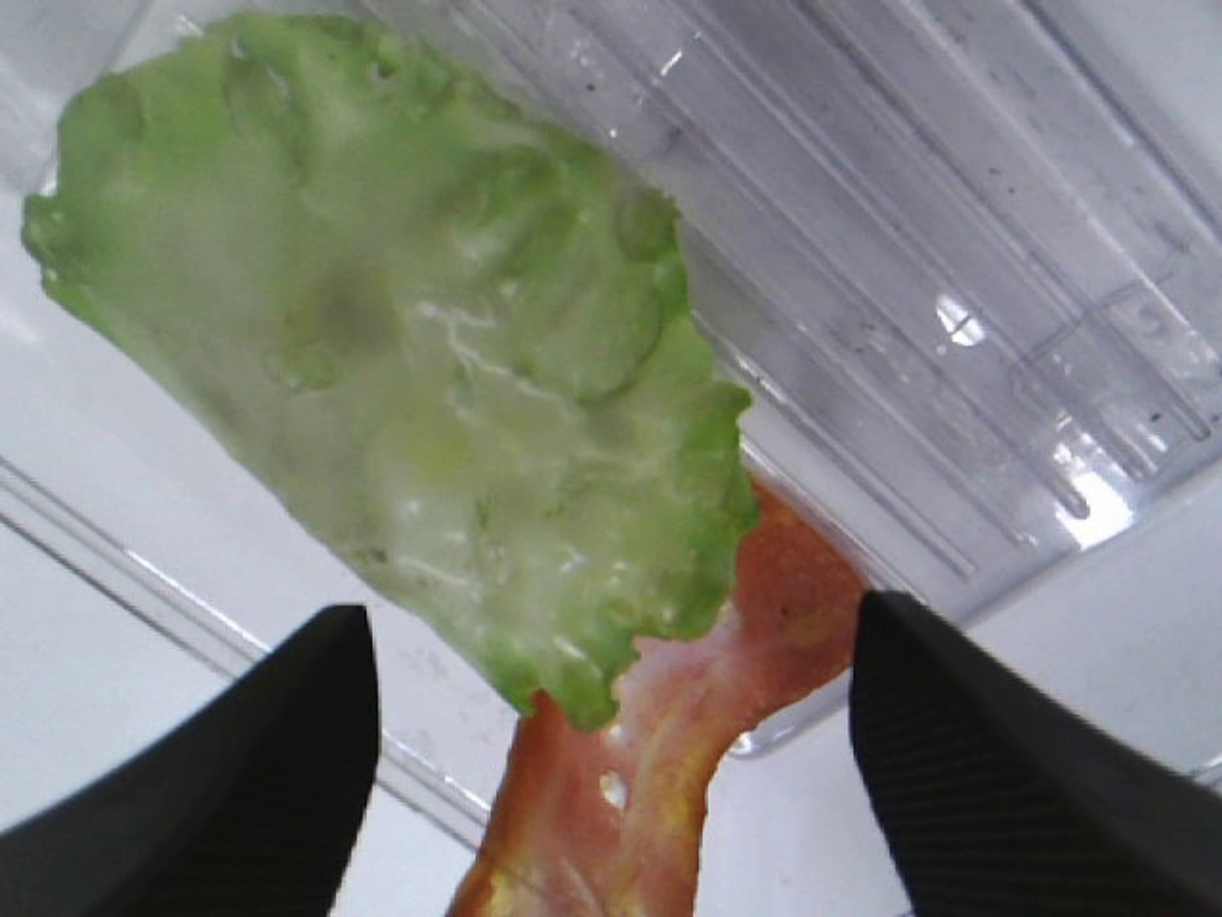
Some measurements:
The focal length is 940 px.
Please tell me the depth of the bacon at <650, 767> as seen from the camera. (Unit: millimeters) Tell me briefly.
Relative to the camera, the bacon at <650, 767> sits at a depth of 177 mm.

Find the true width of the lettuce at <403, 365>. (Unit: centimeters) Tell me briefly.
The real-world width of the lettuce at <403, 365> is close to 6.8 cm.

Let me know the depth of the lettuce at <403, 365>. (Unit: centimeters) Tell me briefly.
From the viewpoint of this photo, the lettuce at <403, 365> is 12.7 cm away.

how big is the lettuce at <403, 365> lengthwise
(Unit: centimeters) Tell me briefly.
The span of the lettuce at <403, 365> along its longest direction is 10.6 cm.

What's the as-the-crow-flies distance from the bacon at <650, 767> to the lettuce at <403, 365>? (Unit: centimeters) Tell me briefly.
The real-world distance between the bacon at <650, 767> and the lettuce at <403, 365> is approximately 9.4 cm.

